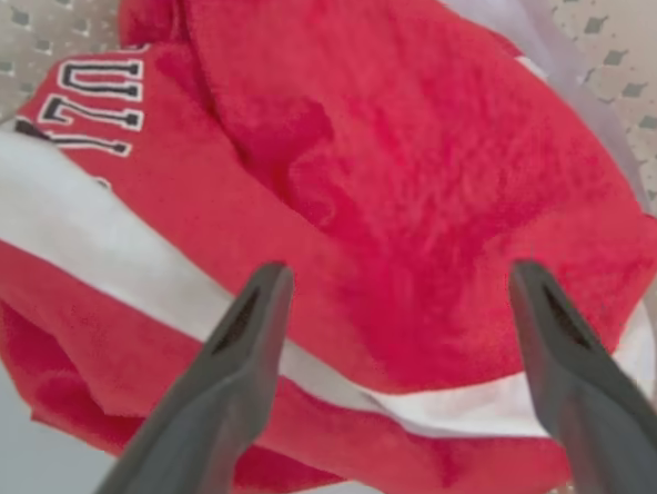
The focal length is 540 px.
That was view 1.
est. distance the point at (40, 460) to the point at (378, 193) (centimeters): 13.7
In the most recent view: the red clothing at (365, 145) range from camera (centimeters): 15.3
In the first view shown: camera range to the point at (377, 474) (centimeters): 13.4
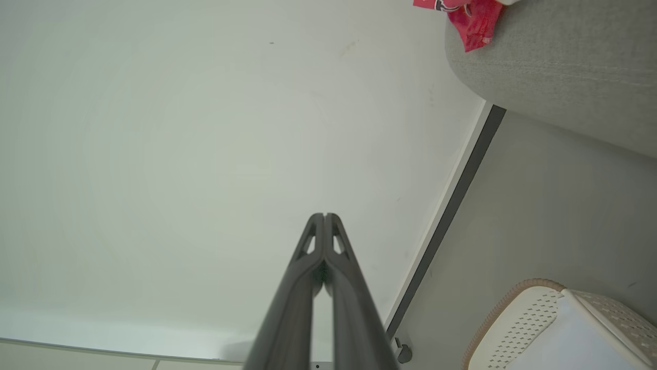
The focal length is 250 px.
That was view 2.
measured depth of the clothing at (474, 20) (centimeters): 22.4
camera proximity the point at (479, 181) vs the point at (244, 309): point at (479, 181)
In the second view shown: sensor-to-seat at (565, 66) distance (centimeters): 18.0
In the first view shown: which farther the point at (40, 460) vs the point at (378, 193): point at (40, 460)
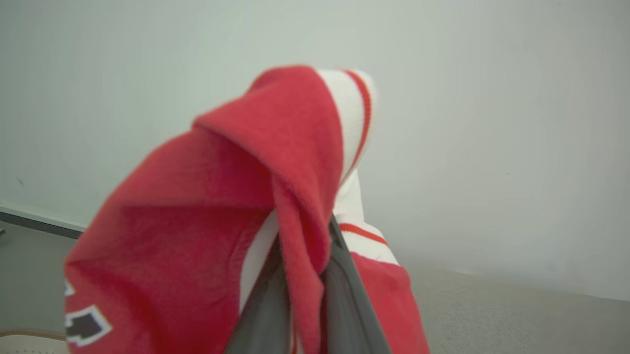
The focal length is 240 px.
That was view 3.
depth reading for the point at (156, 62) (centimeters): 57.7
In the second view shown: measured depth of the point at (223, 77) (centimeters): 55.6
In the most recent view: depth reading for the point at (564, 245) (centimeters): 64.9
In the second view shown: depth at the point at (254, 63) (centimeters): 54.5
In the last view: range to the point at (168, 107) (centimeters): 61.4
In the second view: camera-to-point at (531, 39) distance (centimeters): 19.8
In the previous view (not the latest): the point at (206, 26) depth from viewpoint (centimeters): 50.5
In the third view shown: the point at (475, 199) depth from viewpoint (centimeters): 62.7
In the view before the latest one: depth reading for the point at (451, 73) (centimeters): 57.4
